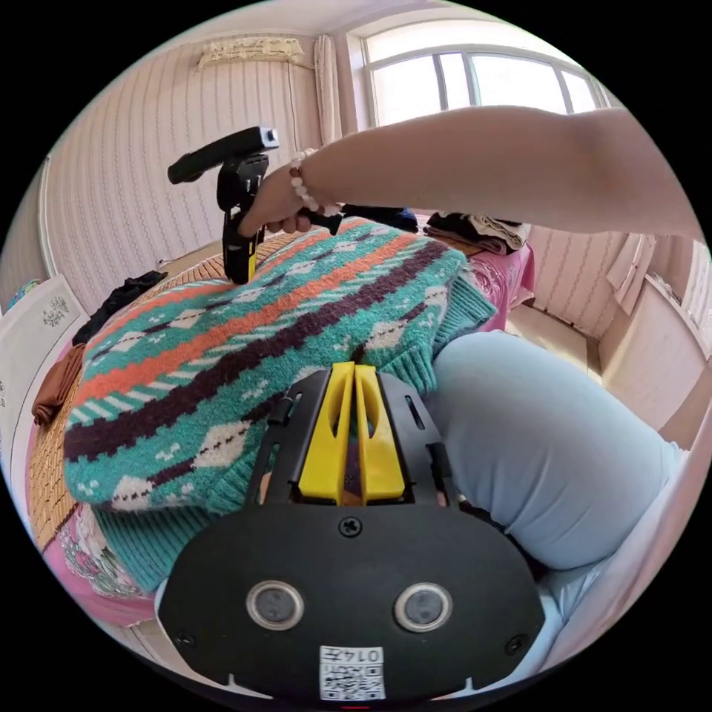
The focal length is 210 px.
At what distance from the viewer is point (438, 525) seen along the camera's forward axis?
45mm

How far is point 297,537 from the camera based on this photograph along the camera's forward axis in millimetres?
42

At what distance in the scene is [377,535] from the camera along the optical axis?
1.72 inches

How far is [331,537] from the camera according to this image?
43 millimetres

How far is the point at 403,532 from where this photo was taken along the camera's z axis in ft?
0.145

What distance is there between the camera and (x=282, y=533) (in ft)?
0.140
